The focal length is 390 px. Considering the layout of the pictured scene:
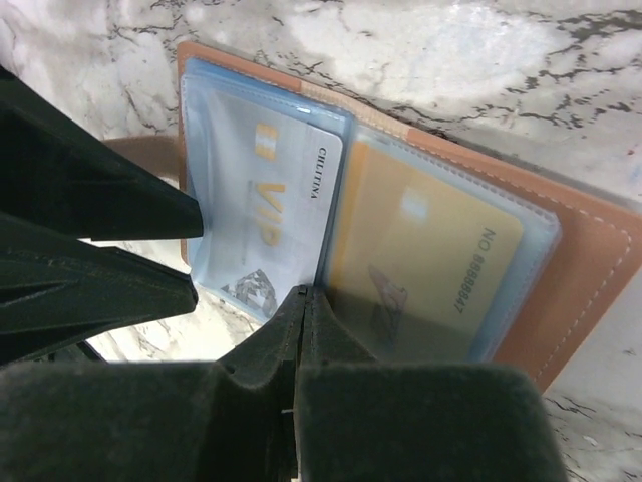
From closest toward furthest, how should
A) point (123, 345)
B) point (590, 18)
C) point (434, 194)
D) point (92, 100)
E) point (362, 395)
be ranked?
1. point (362, 395)
2. point (590, 18)
3. point (434, 194)
4. point (92, 100)
5. point (123, 345)

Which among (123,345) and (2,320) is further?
(123,345)

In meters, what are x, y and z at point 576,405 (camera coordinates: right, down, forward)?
(0.071, 0.046, 0.110)

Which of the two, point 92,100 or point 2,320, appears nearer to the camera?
point 2,320

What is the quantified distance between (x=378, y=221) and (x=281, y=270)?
0.156ft

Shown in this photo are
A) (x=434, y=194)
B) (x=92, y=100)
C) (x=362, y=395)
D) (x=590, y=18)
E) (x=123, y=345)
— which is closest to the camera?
(x=362, y=395)

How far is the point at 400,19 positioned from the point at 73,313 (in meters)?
0.129

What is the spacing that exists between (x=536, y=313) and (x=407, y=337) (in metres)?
0.040

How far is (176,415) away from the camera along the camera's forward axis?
0.031 metres

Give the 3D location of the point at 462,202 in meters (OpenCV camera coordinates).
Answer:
(0.037, -0.011, 0.105)

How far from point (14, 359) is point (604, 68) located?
0.569 ft

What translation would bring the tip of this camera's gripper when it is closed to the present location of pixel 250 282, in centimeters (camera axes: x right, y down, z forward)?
(-2.5, -0.3, 1.4)

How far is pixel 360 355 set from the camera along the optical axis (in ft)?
0.272

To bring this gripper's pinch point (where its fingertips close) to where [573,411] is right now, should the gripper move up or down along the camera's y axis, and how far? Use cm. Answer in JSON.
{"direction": "down", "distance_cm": 2.8}

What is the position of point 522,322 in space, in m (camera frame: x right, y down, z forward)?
(0.056, 0.022, 0.110)

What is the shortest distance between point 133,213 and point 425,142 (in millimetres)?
110

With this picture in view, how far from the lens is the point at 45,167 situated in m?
0.131

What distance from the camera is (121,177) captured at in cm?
13.8

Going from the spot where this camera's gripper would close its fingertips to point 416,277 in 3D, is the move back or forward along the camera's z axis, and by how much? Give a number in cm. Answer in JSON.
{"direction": "back", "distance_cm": 2.9}

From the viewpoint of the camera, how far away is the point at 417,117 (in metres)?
0.109

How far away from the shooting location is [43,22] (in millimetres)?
212

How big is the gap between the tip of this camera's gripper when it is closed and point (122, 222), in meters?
0.077

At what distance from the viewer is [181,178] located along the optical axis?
0.181m

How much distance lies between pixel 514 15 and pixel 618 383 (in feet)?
0.312

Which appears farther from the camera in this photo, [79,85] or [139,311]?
[79,85]

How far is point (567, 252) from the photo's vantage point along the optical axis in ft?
0.318

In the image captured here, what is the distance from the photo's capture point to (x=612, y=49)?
0.080 meters
